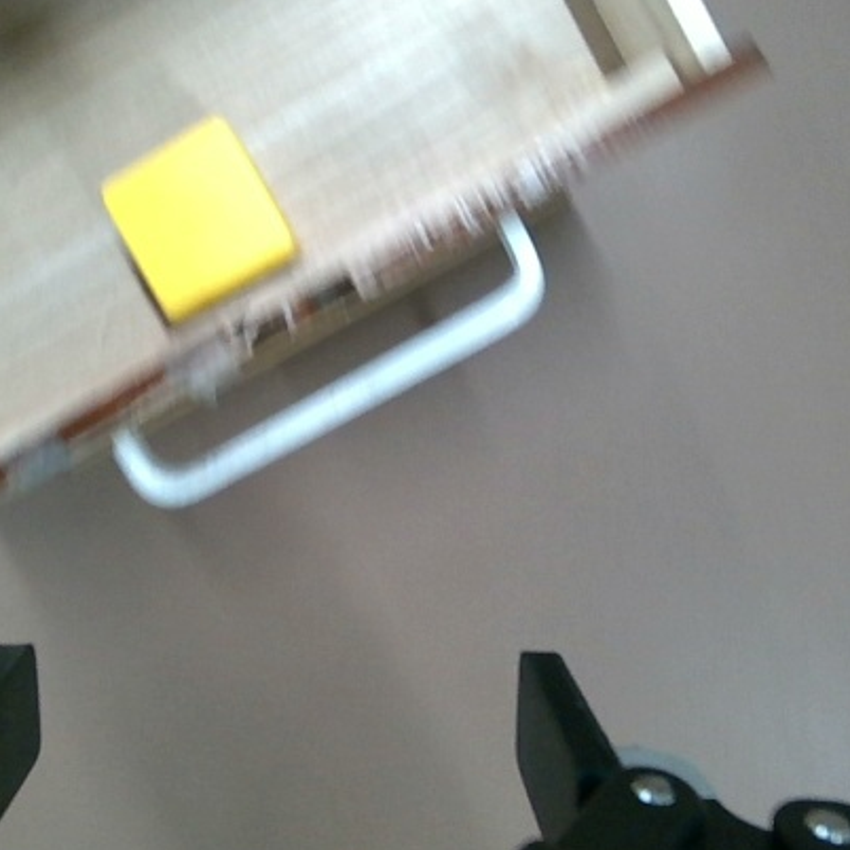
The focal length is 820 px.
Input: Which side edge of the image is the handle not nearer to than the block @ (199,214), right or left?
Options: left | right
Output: left
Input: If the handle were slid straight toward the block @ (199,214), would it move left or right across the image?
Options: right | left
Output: left
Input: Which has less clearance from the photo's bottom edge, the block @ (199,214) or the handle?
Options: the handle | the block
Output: the handle
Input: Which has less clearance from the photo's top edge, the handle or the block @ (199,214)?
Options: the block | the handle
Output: the block
